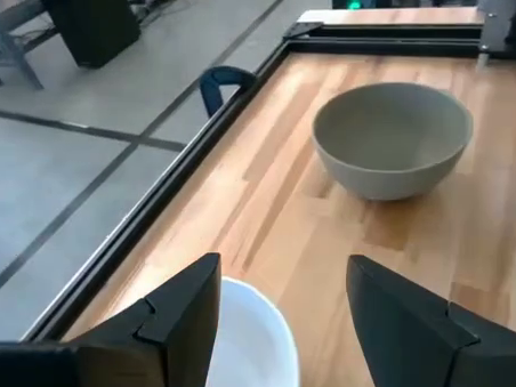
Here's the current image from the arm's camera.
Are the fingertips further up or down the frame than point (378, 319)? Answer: up
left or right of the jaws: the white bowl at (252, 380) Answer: left
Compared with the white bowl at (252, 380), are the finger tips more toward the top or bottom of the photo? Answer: top
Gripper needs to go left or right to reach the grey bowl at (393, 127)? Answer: right
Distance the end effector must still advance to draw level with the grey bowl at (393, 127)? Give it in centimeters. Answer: 33.3 centimeters
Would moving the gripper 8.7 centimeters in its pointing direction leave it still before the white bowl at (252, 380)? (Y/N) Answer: Y
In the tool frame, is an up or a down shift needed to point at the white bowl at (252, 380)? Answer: down
